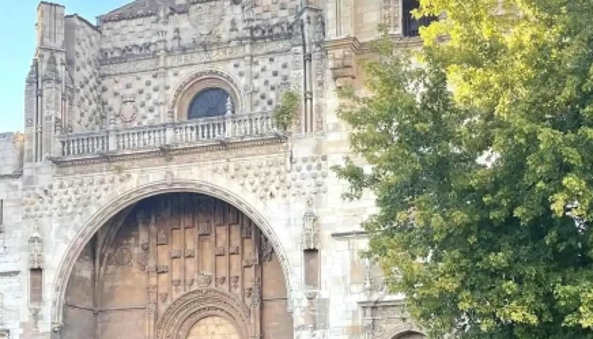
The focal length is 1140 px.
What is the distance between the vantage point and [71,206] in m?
29.8

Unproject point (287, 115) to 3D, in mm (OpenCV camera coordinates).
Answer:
(-212, -1322, 27769)

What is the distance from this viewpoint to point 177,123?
29.0 meters

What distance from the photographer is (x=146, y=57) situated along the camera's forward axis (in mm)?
32258

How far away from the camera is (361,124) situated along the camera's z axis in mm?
18813

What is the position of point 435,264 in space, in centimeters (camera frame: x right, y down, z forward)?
(209, 143, 1704)

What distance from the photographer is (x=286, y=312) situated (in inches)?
1167

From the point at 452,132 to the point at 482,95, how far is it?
74cm

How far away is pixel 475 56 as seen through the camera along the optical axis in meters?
17.4

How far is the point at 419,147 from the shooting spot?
1756 cm

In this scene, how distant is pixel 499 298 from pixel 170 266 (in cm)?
1664

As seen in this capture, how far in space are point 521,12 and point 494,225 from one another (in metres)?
3.90

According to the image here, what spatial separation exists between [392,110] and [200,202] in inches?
554

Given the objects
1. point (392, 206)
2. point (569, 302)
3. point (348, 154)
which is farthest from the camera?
point (348, 154)

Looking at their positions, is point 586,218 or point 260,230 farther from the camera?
point 260,230

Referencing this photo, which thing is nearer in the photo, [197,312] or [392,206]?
[392,206]

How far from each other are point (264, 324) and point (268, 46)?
24.4 feet

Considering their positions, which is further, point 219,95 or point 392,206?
point 219,95

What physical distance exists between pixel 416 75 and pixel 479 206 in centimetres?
264

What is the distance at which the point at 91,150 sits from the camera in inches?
1172

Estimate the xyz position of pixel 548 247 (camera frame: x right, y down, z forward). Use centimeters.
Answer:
(358, 110, 1601)

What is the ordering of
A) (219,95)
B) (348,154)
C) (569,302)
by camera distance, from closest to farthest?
(569,302) → (348,154) → (219,95)

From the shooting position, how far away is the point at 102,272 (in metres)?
31.5
